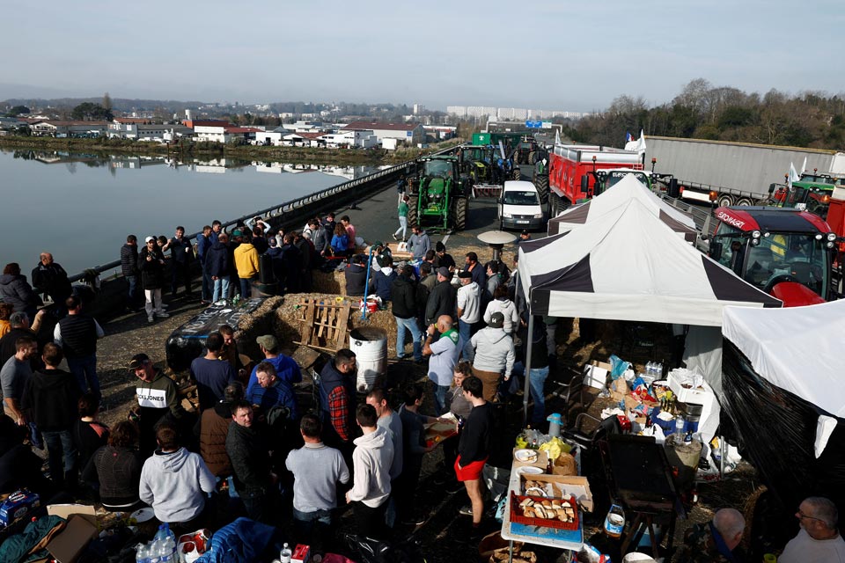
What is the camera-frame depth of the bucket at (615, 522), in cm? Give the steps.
Edges: (619, 505), (610, 536)
True size across the view: about 29.8 cm
Size in pixels = sqrt((619 - 610)^2 + (536 - 505)^2) = 32 px
Focal length: about 540 px
Distance = focal length * true size / size in pixels = 540 * 29.8 / 32 = 502.9 cm
